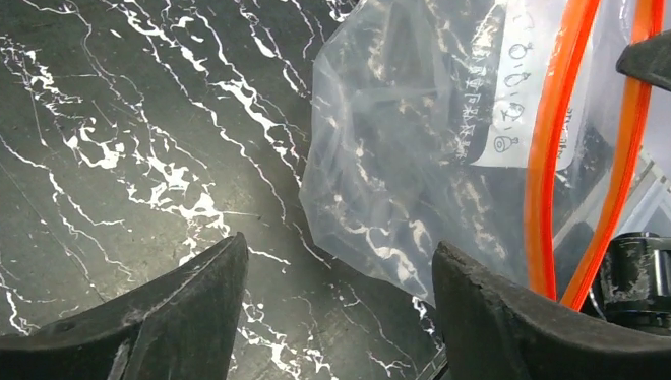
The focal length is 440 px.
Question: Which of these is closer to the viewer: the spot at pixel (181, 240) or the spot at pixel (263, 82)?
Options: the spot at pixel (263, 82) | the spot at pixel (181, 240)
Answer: the spot at pixel (181, 240)

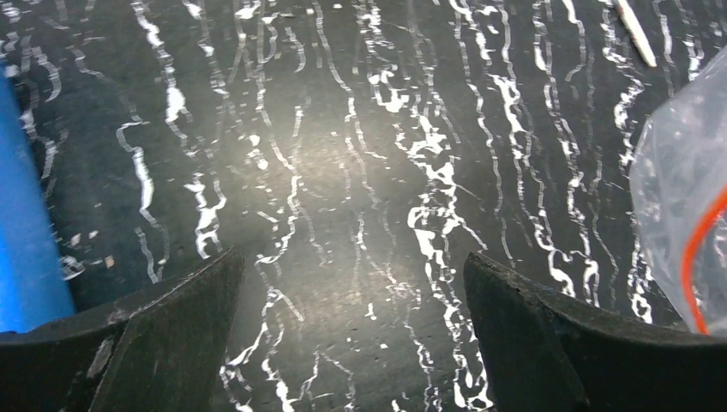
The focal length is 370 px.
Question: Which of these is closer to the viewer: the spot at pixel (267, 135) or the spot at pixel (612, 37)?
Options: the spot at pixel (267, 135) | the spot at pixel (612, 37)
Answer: the spot at pixel (267, 135)

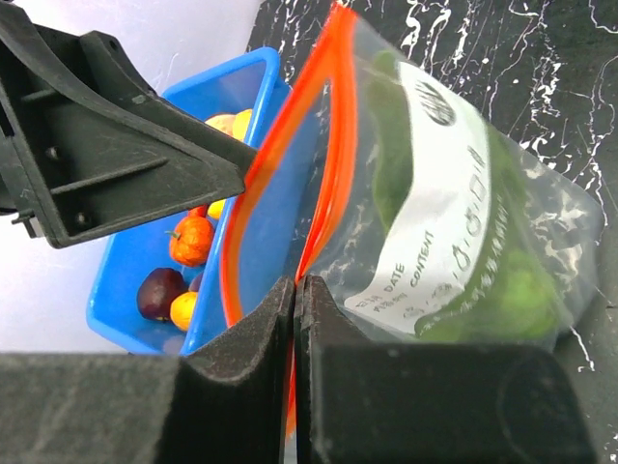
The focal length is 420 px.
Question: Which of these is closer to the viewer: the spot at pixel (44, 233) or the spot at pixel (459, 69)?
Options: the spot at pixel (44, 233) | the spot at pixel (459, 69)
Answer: the spot at pixel (44, 233)

